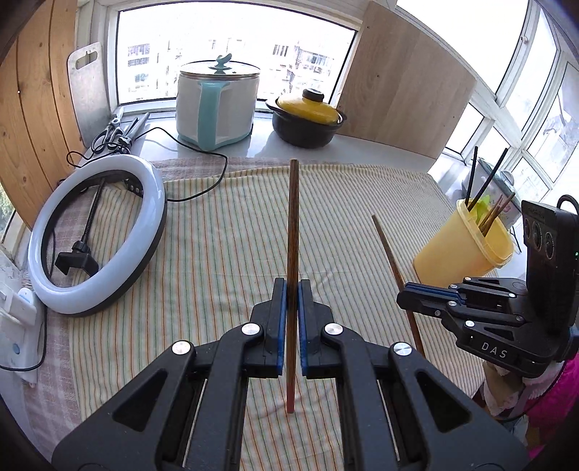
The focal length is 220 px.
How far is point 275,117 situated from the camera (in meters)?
0.45

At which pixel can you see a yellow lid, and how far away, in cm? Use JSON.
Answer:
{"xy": [308, 108], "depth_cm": 41.9}

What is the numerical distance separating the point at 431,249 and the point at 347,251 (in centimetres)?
13.8

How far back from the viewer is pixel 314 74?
52.5 centimetres

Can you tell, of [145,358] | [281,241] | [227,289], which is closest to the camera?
[145,358]

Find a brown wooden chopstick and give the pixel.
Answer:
(292, 225)

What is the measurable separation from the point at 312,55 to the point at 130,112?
0.51 metres

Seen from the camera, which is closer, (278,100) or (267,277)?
(267,277)

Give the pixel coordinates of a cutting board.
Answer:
(89, 91)

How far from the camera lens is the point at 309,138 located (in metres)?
0.46

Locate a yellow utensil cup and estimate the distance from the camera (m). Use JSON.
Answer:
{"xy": [467, 250], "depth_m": 0.225}

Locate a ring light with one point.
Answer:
(98, 236)

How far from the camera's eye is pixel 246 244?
11.11 inches

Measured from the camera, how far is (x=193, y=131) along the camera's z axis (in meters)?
0.36

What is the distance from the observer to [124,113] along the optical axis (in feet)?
1.33

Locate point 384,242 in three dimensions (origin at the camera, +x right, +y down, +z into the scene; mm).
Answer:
(157, 22, 349)

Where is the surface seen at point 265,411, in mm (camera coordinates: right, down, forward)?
(-25, 178, 164)

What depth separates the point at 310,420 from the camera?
0.17 metres

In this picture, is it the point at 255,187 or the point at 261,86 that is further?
the point at 261,86

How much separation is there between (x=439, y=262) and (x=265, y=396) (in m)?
0.29

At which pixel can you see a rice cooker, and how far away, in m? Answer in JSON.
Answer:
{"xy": [215, 105], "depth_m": 0.299}

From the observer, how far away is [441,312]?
0.427ft

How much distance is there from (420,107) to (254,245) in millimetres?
688
